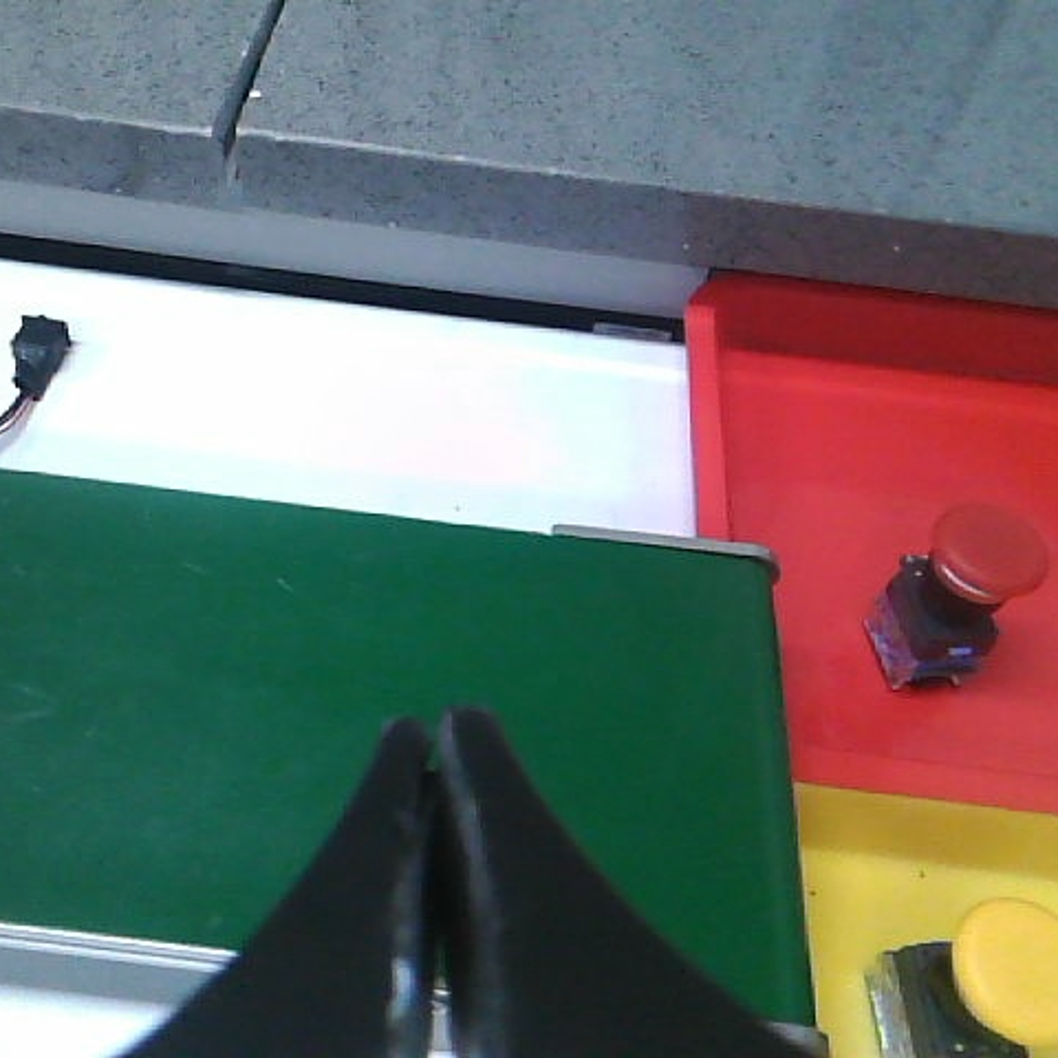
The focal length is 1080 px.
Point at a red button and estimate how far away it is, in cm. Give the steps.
Position in the image: (962, 587)
Edge pixels: (966, 598), (1008, 513)
Size in pixels = √((1008 - 966)² + (598 - 513)²) = 95 px
Real size ≈ 3.5 cm
Distance = focal length · real size / size in pixels = 1080 · 3.5 / 95 = 39.8 cm
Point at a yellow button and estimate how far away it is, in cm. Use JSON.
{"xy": [1008, 979], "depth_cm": 28.6}
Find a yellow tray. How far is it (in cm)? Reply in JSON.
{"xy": [876, 884], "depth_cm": 37.8}
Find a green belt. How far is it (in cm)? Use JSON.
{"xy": [173, 686], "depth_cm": 33.4}
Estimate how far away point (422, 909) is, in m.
0.078
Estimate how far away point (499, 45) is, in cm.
51.3
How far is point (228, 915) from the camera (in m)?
0.295
